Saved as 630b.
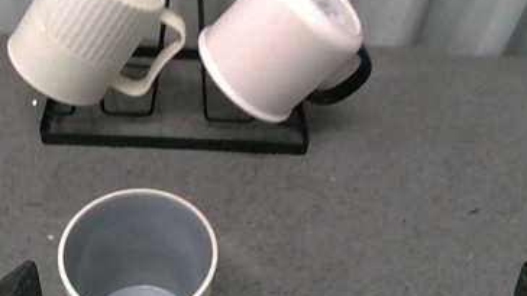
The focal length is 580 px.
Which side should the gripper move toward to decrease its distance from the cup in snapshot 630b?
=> left
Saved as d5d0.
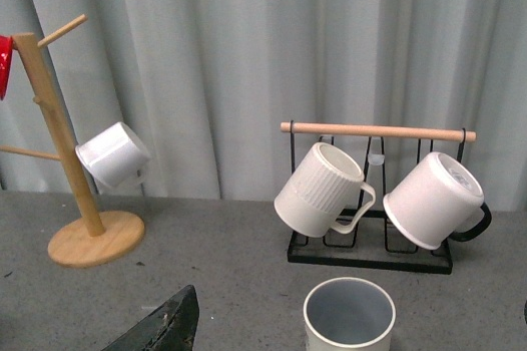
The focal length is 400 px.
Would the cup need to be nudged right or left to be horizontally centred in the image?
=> left
